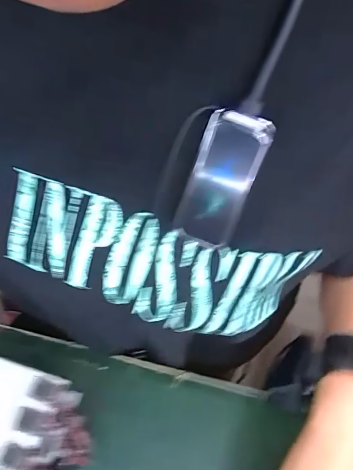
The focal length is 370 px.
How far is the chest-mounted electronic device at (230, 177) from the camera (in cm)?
16.9
